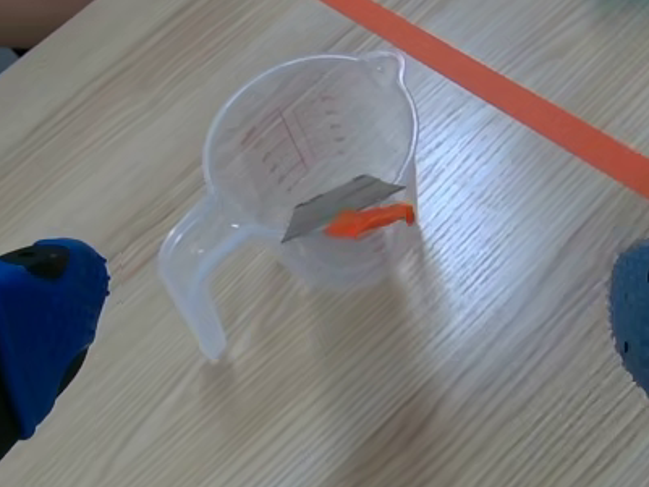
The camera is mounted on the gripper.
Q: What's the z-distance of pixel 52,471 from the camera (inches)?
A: 12.5 in
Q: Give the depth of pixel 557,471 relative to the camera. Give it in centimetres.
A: 26.6 cm
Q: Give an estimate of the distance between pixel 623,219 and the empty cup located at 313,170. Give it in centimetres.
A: 15.7 cm
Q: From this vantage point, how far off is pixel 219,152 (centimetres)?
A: 28.2 cm
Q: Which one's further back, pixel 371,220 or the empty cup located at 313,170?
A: the empty cup located at 313,170
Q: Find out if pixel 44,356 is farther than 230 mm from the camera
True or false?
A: false
